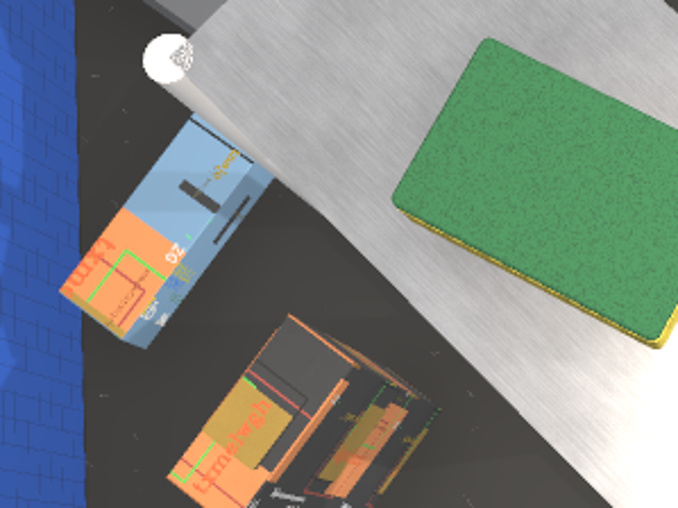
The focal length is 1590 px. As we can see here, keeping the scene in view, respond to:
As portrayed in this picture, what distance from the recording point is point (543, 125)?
0.576 meters

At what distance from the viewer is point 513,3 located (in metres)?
0.617

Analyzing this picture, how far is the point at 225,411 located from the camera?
0.702 metres

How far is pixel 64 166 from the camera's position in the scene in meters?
1.035

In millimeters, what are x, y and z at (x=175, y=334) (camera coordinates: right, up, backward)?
(-89, -44, -905)

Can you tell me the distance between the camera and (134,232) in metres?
0.887

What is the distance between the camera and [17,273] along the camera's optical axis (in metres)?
0.955

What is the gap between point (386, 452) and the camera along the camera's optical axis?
2.666 feet

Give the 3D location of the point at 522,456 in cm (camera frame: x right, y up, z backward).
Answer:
(9.6, -10.7, -83.6)

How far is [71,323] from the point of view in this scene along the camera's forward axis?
3.334 feet

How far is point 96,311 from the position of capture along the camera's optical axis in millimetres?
883

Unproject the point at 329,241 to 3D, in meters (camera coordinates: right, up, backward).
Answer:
(-0.005, 0.007, -0.892)
